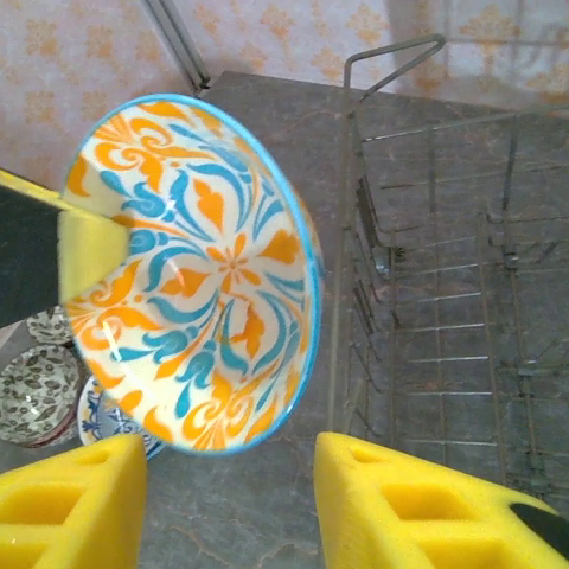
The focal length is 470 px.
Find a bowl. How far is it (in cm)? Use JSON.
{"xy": [198, 334], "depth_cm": 19.7}
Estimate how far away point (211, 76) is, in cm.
85.0
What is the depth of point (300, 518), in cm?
41.9
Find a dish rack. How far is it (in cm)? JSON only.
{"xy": [467, 279], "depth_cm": 46.6}
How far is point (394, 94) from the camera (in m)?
0.628
